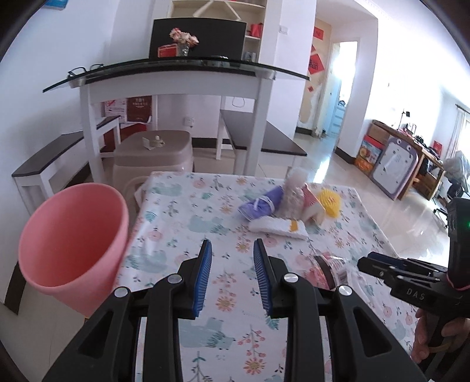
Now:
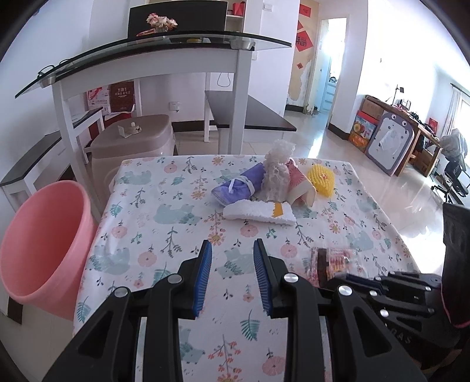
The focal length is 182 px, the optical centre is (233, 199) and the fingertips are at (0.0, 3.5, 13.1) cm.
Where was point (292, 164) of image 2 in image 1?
[306, 188]
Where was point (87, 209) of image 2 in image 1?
[126, 212]
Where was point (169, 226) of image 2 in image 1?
[201, 234]
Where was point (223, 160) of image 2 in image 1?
[246, 181]
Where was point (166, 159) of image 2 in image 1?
[195, 175]
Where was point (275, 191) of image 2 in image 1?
[292, 211]
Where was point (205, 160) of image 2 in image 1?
[230, 180]
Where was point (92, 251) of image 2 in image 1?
[129, 251]
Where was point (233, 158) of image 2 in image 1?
[254, 179]
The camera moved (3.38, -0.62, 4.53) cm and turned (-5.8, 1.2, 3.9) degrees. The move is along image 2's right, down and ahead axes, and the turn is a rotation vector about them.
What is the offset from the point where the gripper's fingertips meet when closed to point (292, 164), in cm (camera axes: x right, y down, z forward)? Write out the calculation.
Same point in image 1: (306, 188)
Lens distortion: small
Without the rotation = (306, 188) rotated by (5.8, -1.2, -3.9) degrees = (301, 165)
Disparity in x = 301 - 292 = 9 px, too small to triangulate
Depth ≈ 27.8 cm
Right of the camera ≈ 9.5 cm
Down from the camera ≈ -5.7 cm
Offset = (right, down, depth) - fingertips = (9.5, -5.7, 27.8) - (0.0, 3.5, 13.1) = (9.5, -9.2, 14.7) cm
Between the fingers? no
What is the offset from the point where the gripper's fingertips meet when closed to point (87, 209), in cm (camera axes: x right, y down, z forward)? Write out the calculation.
Same point in image 1: (126, 212)
Lens distortion: too large to triangulate
Depth ≈ 18.0 cm
Right of the camera ≈ -19.1 cm
Down from the camera ≈ 1.2 cm
Offset = (right, down, depth) - fingertips = (-19.1, 1.2, 18.0) - (0.0, 3.5, 13.1) = (-19.1, -2.3, 4.9) cm
Between the fingers? no
